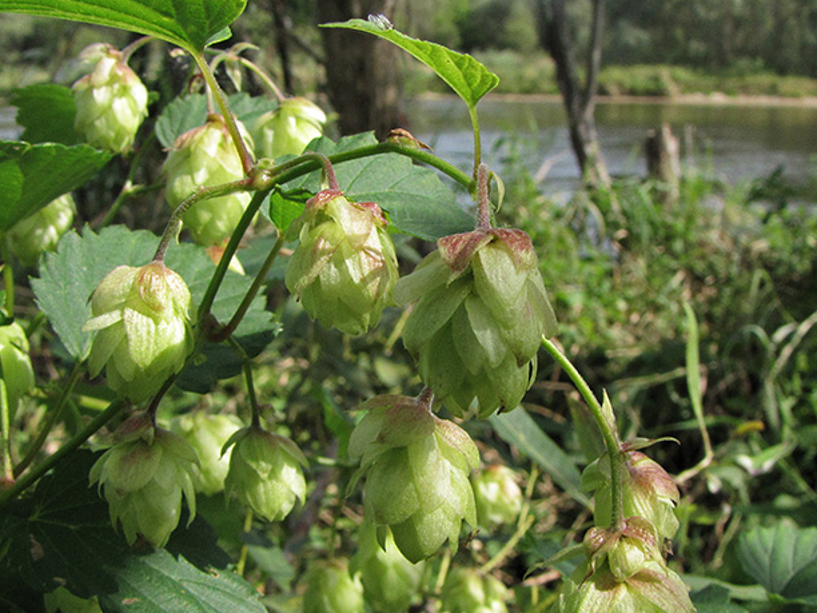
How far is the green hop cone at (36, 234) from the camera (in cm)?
33.6
